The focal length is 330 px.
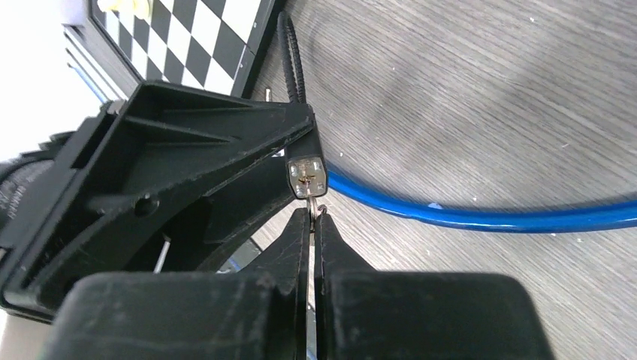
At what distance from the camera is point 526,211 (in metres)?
0.188

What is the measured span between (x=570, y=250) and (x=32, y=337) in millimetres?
249

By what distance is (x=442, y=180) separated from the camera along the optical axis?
21.5 centimetres

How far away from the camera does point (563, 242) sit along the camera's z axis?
0.181m

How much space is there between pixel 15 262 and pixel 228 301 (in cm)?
11.0

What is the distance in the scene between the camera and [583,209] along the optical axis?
0.166 m

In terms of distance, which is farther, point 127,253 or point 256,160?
point 256,160

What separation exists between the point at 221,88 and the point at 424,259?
0.761ft

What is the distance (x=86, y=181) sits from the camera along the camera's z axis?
11.9 cm

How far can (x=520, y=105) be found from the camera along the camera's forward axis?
174 mm

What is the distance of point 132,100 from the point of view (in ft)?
0.463

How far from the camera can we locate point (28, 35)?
541mm

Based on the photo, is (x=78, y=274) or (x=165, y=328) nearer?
(x=165, y=328)

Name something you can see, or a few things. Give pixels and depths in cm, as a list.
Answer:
- key (311, 208): 14.4 cm

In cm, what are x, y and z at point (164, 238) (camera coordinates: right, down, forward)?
(-7.9, 2.9, 16.4)

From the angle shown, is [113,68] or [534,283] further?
[113,68]

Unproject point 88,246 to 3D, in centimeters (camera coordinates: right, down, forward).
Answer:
(-7.6, 2.1, 10.5)

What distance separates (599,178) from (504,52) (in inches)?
3.17
